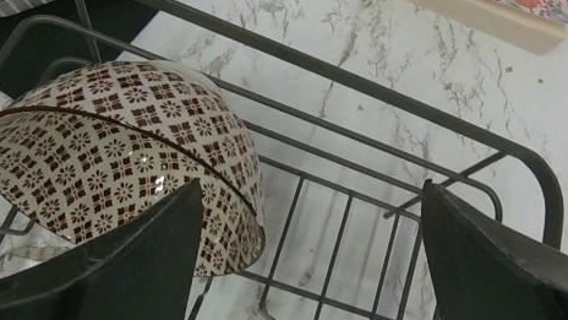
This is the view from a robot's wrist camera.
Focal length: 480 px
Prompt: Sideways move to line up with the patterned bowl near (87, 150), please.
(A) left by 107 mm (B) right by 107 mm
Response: A

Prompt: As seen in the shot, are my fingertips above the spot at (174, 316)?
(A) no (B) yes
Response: B

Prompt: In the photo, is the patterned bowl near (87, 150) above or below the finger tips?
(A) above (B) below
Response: A

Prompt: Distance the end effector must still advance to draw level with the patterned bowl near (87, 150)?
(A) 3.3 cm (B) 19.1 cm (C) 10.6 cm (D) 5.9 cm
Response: D

